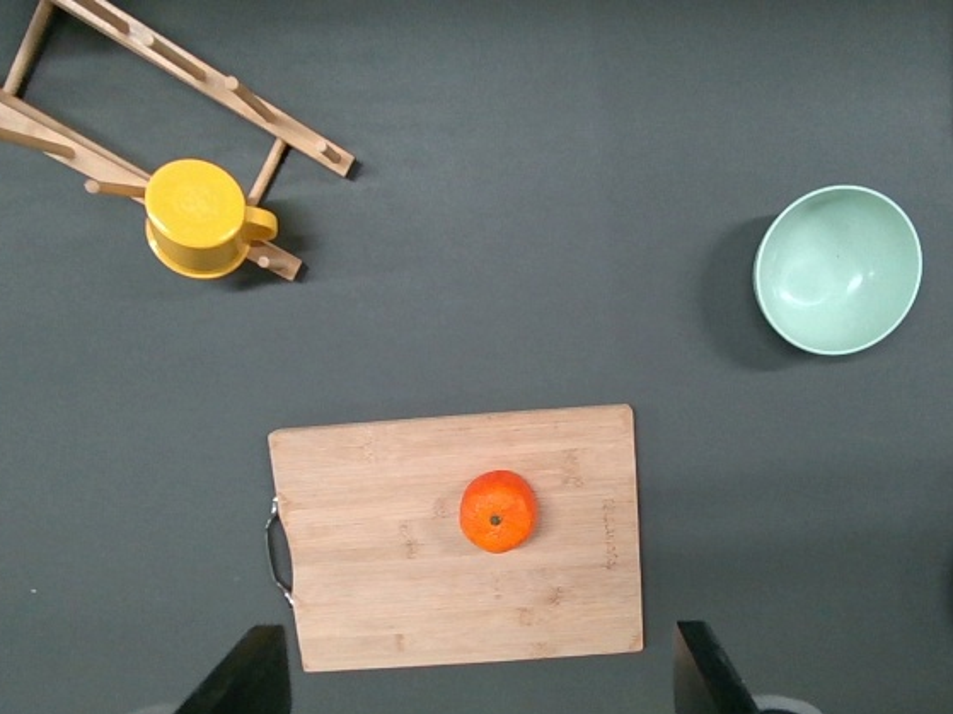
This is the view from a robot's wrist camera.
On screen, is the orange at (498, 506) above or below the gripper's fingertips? above
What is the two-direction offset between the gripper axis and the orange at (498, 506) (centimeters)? left 1.2 centimeters, then down 4.7 centimeters
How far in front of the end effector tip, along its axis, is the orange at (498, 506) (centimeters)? 38.2 centimeters
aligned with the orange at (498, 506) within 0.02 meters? no
